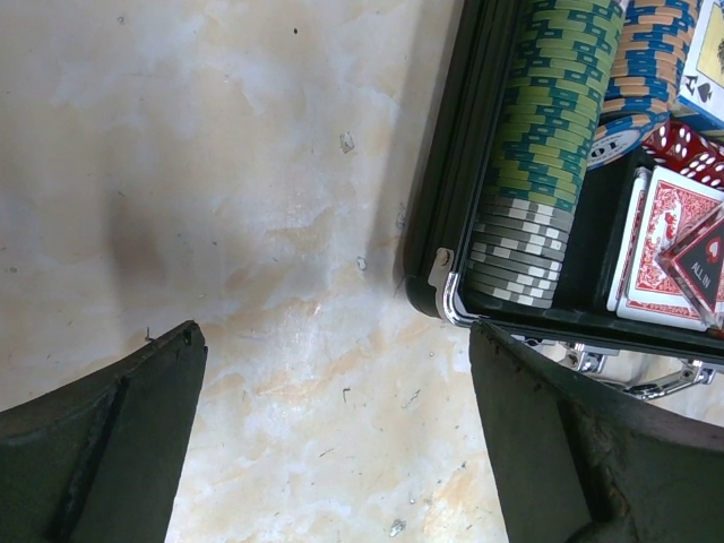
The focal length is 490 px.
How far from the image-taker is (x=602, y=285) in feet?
0.76

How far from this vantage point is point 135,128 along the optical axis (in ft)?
0.48

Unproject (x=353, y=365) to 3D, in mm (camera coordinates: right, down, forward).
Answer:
(-4, 39, 202)

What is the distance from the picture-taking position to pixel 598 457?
78mm

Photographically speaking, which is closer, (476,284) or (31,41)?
(31,41)

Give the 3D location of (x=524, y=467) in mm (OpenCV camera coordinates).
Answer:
(35, 43, 108)

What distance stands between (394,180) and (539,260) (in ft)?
0.21

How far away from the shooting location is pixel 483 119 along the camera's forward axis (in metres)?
0.17

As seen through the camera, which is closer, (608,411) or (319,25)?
(608,411)

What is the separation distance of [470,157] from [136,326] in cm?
12.9

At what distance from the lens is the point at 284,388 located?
0.618ft

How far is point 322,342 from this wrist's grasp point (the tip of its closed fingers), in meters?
0.05

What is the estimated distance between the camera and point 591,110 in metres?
0.18

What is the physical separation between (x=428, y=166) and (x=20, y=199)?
14.3 cm

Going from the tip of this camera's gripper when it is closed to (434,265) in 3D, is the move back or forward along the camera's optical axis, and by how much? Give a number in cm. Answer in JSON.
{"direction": "forward", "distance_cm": 3.4}

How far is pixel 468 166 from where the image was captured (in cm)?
17.7

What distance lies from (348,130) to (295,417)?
0.11 meters

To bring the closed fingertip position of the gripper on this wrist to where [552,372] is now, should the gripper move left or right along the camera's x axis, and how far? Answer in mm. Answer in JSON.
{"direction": "right", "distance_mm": 48}

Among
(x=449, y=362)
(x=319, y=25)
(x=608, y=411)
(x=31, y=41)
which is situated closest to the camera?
(x=608, y=411)

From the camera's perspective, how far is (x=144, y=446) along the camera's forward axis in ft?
0.33

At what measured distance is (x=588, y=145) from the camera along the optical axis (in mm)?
180

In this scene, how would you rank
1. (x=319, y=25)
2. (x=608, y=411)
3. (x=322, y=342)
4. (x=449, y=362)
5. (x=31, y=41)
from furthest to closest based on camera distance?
(x=449, y=362), (x=322, y=342), (x=319, y=25), (x=31, y=41), (x=608, y=411)

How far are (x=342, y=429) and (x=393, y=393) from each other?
0.090 feet

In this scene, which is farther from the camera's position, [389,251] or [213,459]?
[389,251]

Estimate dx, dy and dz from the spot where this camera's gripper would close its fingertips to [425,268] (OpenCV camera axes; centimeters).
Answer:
(3.2, -2.0, 3.8)

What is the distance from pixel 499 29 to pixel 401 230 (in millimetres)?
81

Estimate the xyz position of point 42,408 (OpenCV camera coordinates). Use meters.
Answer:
(-0.055, 0.024, 0.080)
